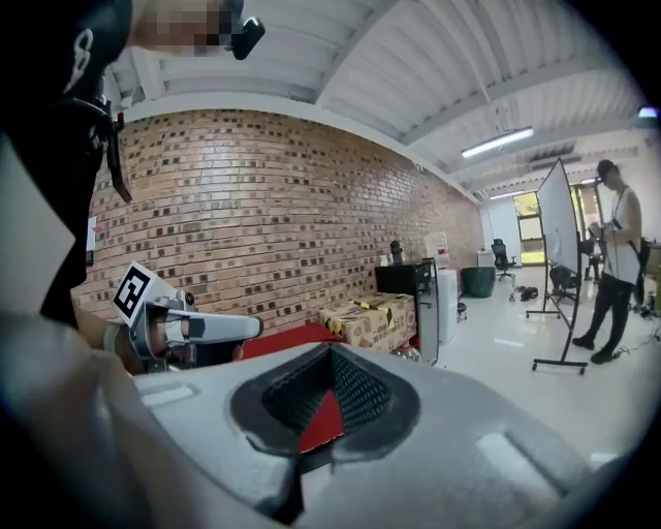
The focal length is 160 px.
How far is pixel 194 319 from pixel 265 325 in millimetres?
911

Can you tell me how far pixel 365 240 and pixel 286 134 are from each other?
1.10 m

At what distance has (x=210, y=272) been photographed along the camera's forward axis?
2.528 feet

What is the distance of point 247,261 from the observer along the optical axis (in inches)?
34.68

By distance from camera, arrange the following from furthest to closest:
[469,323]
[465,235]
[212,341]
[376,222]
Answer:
[465,235], [469,323], [376,222], [212,341]

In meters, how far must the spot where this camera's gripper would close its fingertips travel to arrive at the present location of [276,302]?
0.94

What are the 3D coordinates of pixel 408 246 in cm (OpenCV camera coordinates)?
(87.9, -24.0, 168.7)

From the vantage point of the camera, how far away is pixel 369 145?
4.768 feet

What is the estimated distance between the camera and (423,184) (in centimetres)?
201.7

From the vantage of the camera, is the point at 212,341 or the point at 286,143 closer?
the point at 212,341

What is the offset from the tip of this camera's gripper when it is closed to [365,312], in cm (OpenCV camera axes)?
(21.4, 23.1, 83.9)

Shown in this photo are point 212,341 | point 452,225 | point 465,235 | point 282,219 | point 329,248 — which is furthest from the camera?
point 465,235

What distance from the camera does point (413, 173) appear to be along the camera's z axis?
6.183 feet

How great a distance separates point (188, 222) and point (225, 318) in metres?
0.98

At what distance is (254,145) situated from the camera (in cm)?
88.4

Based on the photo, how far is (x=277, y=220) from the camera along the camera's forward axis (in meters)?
0.98

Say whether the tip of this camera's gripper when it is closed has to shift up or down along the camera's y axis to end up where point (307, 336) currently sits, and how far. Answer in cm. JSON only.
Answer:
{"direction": "down", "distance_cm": 35.4}

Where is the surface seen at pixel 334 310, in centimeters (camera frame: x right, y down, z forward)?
(1.4, 30.2, 106.7)

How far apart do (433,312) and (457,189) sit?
141.44 inches

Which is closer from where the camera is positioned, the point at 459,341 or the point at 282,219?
the point at 282,219

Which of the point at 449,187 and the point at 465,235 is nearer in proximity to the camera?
the point at 449,187

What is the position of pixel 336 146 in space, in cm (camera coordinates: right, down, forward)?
(3.8, -111.7, 123.2)

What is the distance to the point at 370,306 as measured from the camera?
1056mm

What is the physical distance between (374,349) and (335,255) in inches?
27.92

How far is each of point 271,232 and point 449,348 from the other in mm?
2108

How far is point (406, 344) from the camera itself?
1.00 m

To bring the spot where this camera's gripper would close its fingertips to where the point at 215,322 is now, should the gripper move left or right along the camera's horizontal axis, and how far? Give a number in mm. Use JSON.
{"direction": "left", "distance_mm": 106}
